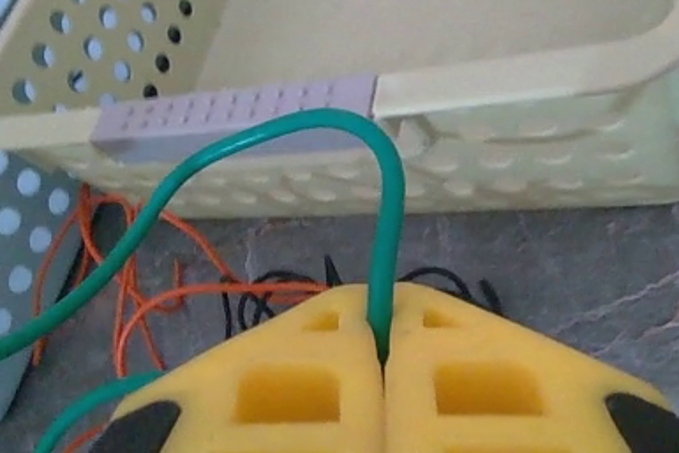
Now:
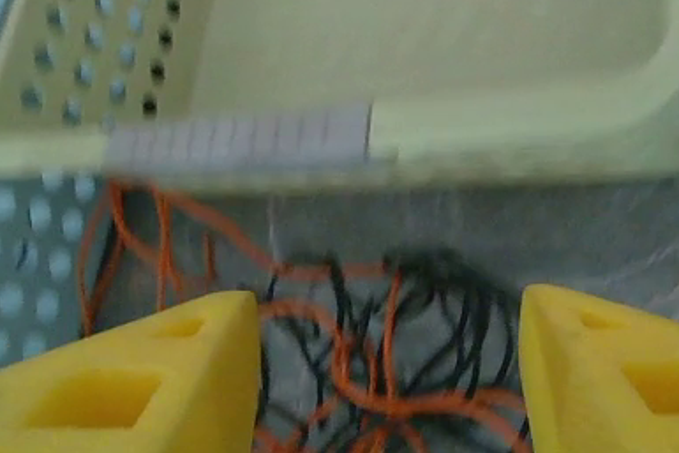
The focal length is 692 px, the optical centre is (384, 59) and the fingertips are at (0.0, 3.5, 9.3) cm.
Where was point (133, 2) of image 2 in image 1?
[135, 23]
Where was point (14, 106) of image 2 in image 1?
[4, 97]
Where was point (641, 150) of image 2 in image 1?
[638, 151]
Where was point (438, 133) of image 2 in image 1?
[441, 103]
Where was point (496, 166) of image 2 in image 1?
[492, 171]
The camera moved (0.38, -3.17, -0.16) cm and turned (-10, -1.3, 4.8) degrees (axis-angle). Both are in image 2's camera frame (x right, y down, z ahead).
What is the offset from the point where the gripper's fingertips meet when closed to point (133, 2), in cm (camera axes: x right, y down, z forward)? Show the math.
Match in image 1: (135, 23)
Lens distortion: small
With the camera's turn undone = (135, 23) rotated by (10, 1.3, -4.8) degrees = (140, -79)
Parallax in y = -79 − 2 = -81 px
Pixels from centre = -79 − 59 = -138 px
Depth = (focal length × move down − pixels from centre × move ahead) ÷ parallax = (692 × (-3.17) − (-138) × (-0.16)) ÷ (-81) = (-2193.64 − 22.08) ÷ (-81) = -2215.72 ÷ (-81) = 27.4 cm
Right of the camera = (x − centre x) × depth ÷ focal length = (133 − 384) × 27.4 ÷ 692 = -9.9 cm
Down from the camera = (y − centre y) × depth ÷ focal length = (2 − 59) × 27.4 ÷ 692 = -2.3 cm
Offset = (right, down, depth) − fingertips = (-9.9, -2.3, 27.4) − (0.0, 3.5, 9.3) = (-9.9, -5.8, 18.1) cm
Between the fingers? no
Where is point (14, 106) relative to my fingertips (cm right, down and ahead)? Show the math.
Match in image 1: (4, 97)
Lens distortion: small
With the camera's turn undone = (4, 97) rotated by (10, 1.3, -4.8) degrees = (23, 7)
Parallax in y = 7 − 106 = -99 px
Pixels from centre = 7 − 59 = -52 px
Depth = (focal length × move down − pixels from centre × move ahead) ÷ parallax = (692 × (-3.17) − (-52) × (-0.16)) ÷ (-99) = (-2193.64 − 8.32) ÷ (-99) = -2201.96 ÷ (-99) = 22.2 cm
Right of the camera = (x − centre x) × depth ÷ focal length = (14 − 384) × 22.2 ÷ 692 = -11.9 cm
Down from the camera = (y − centre y) × depth ÷ focal length = (106 − 59) × 22.2 ÷ 692 = 1.5 cm
Offset = (right, down, depth) − fingertips = (-11.9, 1.5, 22.2) − (0.0, 3.5, 9.3) = (-11.9, -2.0, 12.9) cm
Between the fingers? no
